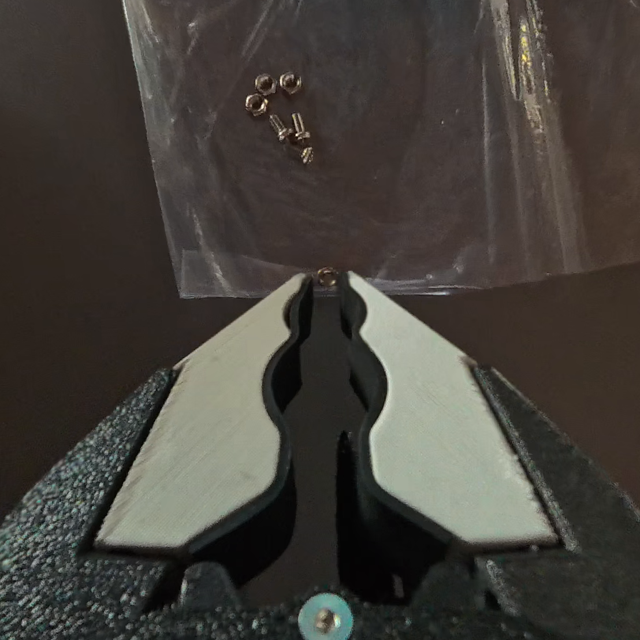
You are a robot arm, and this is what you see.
The point at <565, 18> sits 0.15 metres from the camera.
Measured from the camera, the point at <312, 172> is 0.16 metres away.
Along the camera's viewing axis, the point at <510, 378> is 0.15 metres out.
The point at <171, 446> lies at roughly 0.08 metres from the camera.
The distance between the camera and the point at <201, 51> comes out to 0.16 metres.
Comparing how far the point at <372, 16> and the point at <153, 438> are from the camera, the farther is the point at <372, 16>.
Straight-line distance, the point at <510, 378> to the point at <372, 16>: 0.13 metres.
A straight line from the point at <565, 18> to the point at <171, 446> would be 0.18 metres long.
